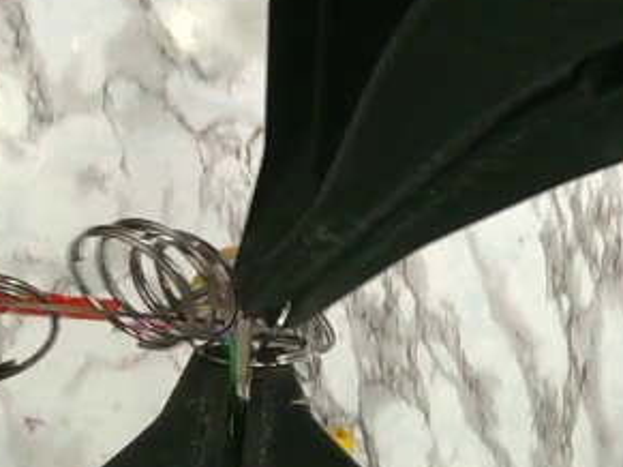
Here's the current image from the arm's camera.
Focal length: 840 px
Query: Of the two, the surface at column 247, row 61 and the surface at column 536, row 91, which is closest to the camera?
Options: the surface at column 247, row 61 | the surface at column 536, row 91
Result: the surface at column 536, row 91
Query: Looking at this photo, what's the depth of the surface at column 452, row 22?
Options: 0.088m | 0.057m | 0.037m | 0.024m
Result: 0.088m
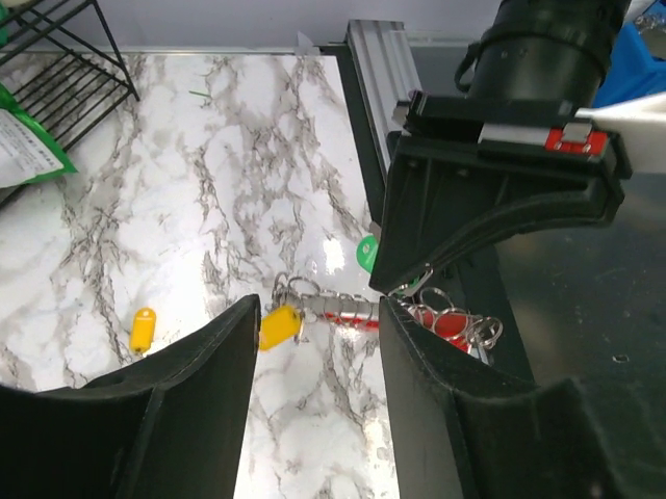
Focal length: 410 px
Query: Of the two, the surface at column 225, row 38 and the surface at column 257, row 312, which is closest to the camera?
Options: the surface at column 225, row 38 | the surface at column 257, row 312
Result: the surface at column 257, row 312
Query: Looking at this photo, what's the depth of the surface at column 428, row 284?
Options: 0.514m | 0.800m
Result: 0.514m
